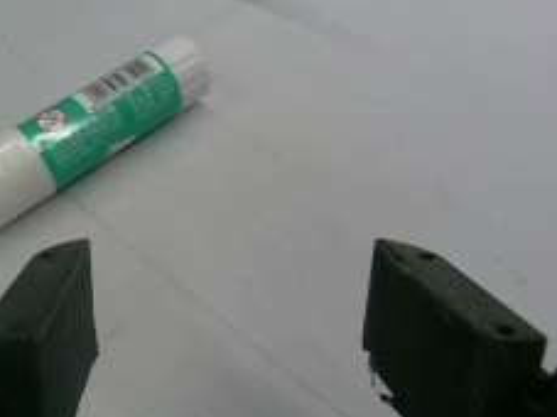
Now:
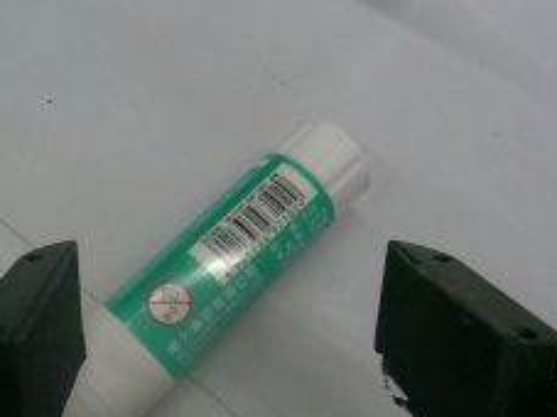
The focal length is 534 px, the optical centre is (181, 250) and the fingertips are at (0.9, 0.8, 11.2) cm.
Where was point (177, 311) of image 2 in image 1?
[56, 124]
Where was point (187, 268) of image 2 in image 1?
[68, 103]
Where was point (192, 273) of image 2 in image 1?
[70, 106]
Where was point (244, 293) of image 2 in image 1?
[106, 122]
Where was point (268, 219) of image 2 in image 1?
[127, 80]
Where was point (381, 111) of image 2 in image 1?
[239, 55]
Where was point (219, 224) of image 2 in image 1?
[95, 82]
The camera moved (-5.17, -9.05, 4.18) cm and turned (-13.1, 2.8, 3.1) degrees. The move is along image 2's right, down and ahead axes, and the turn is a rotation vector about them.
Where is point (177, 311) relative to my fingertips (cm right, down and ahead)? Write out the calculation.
Same point in image 1: (56, 124)
Lens distortion: small
Corrected for the turn = (56, 124) rotated by (13.1, -2.8, -3.1) degrees = (5, -9)
Parallax in y = -9 − 311 = -320 px
Pixels from centre = -9 − 250 = -259 px
Depth = (focal length × move down − pixels from centre × move ahead) / parallax = (534 × (-9.05) − (-259) × 4.18) / (-320) = (-4832.7 − (-1082.62)) / (-320) = -3750.08 / (-320) = 11.7 cm
Right of the camera = (x − centre x) × depth / focal length = (177 − 181) × 11.7 / 534 = -0.1 cm
Down from the camera = (y − centre y) × depth / focal length = (311 − 250) × 11.7 / 534 = 1.3 cm
Offset = (right, down, depth) − fingertips = (-0.1, 1.3, 11.7) − (0.9, 0.8, 11.2) = (-1.0, 0.5, 0.5) cm
Would the fingertips close on that exact spot? yes
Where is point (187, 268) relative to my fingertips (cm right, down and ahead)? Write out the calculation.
Same point in image 1: (68, 103)
Lens distortion: small
Corrected for the turn = (68, 103) rotated by (13.1, -2.8, -3.1) degrees = (16, -35)
Parallax in y = -35 − 268 = -303 px
Pixels from centre = -35 − 250 = -285 px
Depth = (focal length × move down − pixels from centre × move ahead) / parallax = (534 × (-9.05) − (-285) × 4.18) / (-303) = (-4832.7 − (-1191.3)) / (-303) = -3641.4 / (-303) = 12.0 cm
Right of the camera = (x − centre x) × depth / focal length = (187 − 181) × 12.0 / 534 = 0.1 cm
Down from the camera = (y − centre y) × depth / focal length = (268 − 250) × 12.0 / 534 = 0.4 cm
Offset = (right, down, depth) − fingertips = (0.1, 0.4, 12.0) − (0.9, 0.8, 11.2) = (-0.8, -0.4, 0.8) cm
Would the fingertips close on that exact spot? maybe
